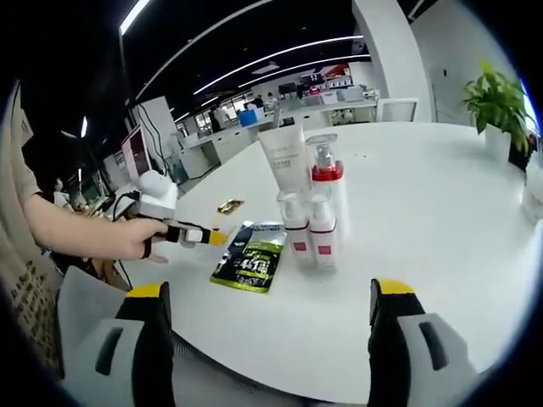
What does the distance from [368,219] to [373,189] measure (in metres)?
0.104

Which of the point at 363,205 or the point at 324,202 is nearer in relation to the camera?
the point at 324,202

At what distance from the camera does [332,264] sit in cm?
21.5

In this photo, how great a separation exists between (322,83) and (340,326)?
5208 millimetres

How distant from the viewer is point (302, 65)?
13.543 ft

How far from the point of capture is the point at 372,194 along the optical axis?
34.0cm

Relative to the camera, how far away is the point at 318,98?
3465mm

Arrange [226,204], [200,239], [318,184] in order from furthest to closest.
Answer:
1. [226,204]
2. [200,239]
3. [318,184]

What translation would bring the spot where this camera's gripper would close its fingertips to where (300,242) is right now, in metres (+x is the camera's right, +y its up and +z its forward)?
(0.028, 0.006, 0.089)

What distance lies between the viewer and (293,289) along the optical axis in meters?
0.225

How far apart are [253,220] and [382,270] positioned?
11.20 inches

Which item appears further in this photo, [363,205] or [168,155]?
[168,155]

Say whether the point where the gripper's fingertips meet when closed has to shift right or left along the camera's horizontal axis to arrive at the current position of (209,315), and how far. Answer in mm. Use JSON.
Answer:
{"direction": "left", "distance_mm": 102}

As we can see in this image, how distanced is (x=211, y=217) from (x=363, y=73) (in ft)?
18.580

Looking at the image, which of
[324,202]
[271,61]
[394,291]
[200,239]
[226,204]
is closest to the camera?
[394,291]

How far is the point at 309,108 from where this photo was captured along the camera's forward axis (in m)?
2.760

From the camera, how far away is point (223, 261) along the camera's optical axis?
0.312 m

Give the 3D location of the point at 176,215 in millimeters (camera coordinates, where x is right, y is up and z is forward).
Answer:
(-333, -45, 574)

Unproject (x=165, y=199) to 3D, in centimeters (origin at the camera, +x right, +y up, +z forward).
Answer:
(-17.2, 0.6, 25.9)

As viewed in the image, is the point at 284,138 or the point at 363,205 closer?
the point at 284,138

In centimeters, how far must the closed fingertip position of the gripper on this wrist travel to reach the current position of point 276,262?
15.1

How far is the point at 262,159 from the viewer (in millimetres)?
793

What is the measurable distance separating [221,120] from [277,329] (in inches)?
182.55

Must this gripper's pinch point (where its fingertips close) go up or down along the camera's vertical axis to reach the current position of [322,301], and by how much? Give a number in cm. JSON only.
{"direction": "down", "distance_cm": 6.9}

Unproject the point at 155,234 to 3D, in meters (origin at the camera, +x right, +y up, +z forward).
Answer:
(-0.200, -0.055, 0.266)

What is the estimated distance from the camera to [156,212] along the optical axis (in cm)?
24.8

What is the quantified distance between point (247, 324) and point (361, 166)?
477mm
